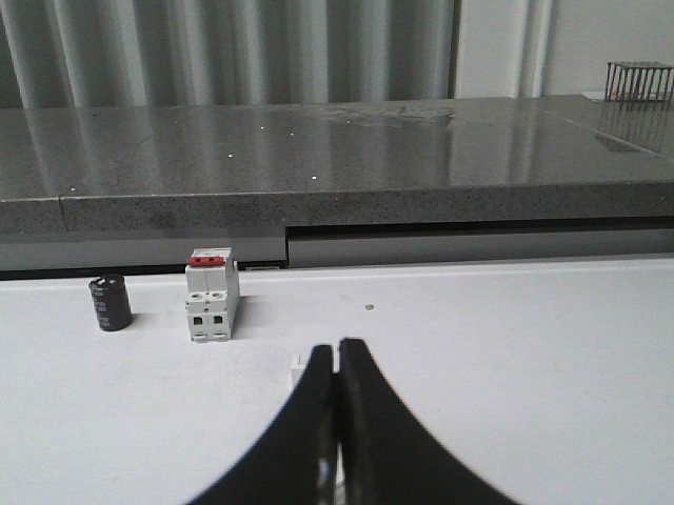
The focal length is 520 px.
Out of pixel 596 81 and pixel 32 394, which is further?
pixel 596 81

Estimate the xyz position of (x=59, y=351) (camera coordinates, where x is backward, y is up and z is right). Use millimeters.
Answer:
(-460, -98, -241)

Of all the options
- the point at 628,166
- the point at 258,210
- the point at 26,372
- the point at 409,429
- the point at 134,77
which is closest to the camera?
the point at 409,429

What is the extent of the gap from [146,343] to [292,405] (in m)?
0.420

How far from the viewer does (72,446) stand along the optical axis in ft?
1.170

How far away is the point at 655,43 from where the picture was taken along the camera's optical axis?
109.7cm

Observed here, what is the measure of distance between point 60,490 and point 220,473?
98 mm

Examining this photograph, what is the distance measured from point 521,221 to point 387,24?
0.579 m

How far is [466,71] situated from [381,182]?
64.2 centimetres

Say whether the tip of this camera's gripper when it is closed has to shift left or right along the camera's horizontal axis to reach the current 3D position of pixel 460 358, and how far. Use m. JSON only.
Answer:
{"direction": "right", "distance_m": 0.104}

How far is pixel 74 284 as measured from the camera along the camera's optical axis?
1.892 feet

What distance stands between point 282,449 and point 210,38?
3.441 ft

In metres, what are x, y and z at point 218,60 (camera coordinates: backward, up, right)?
(-1.026, 0.354, -0.226)

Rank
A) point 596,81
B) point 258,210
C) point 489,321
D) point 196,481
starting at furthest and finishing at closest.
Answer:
point 596,81, point 258,210, point 489,321, point 196,481

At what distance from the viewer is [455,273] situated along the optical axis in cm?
58.0

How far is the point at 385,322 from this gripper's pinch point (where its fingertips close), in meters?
0.380

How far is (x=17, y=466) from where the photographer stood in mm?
341

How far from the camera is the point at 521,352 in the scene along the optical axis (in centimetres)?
44.2

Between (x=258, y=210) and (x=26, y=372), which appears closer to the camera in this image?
(x=26, y=372)

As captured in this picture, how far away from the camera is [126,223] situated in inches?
21.89

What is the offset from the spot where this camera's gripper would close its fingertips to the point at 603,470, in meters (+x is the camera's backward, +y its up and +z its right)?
(-0.211, -0.113, 0.166)

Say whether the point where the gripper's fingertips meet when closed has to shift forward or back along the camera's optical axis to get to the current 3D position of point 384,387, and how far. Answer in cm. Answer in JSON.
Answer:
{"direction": "back", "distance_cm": 2.5}

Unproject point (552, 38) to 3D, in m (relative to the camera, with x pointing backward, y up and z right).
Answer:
(-1.083, 0.418, 0.453)

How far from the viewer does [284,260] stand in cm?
60.6

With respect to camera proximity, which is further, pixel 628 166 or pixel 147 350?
pixel 628 166

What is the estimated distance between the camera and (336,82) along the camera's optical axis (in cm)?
104.3

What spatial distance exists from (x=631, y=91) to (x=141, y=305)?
39.87 inches
